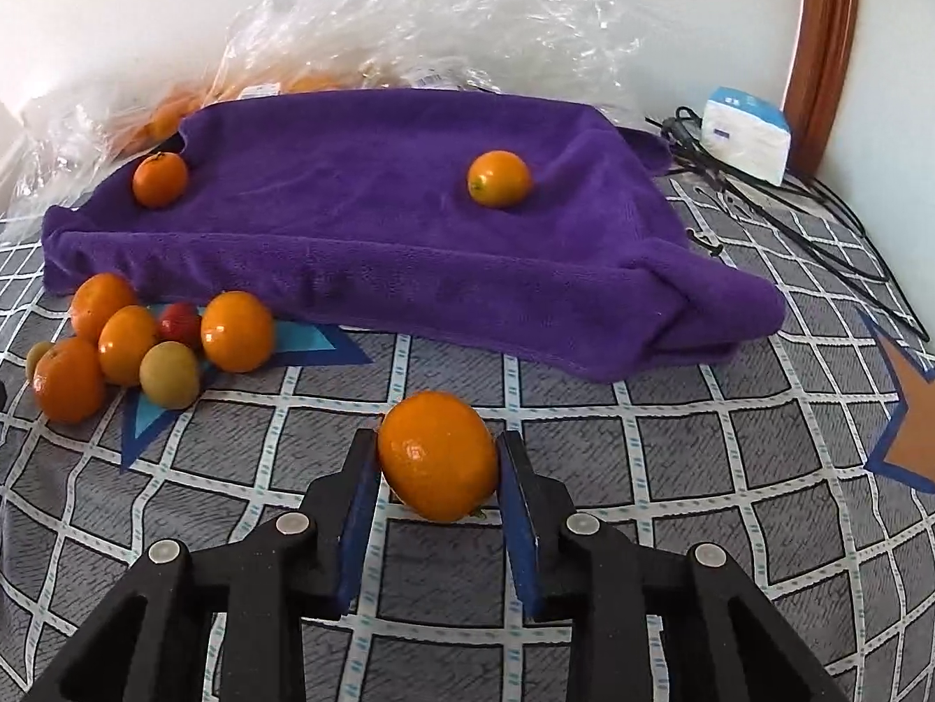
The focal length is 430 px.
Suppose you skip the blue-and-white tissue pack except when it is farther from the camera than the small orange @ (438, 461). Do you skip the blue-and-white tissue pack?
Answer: no
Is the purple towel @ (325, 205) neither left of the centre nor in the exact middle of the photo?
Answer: no
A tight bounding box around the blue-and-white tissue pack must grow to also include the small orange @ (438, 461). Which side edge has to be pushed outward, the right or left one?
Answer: left
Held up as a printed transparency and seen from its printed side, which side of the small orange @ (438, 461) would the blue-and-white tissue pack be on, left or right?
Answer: right
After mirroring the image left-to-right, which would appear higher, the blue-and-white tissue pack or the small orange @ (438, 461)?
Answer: the blue-and-white tissue pack
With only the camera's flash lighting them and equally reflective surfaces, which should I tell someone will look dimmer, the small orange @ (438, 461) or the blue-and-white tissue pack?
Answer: the blue-and-white tissue pack
